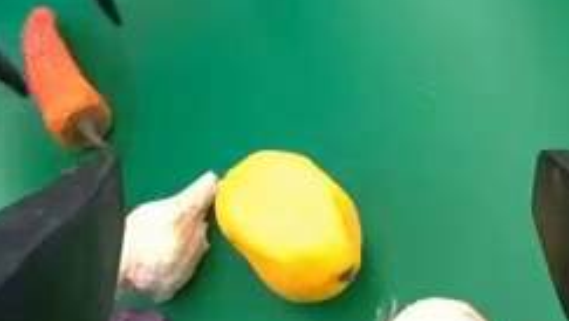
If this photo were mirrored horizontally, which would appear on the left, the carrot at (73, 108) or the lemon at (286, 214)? The lemon.
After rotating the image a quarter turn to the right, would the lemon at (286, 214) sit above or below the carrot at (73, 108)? Below.
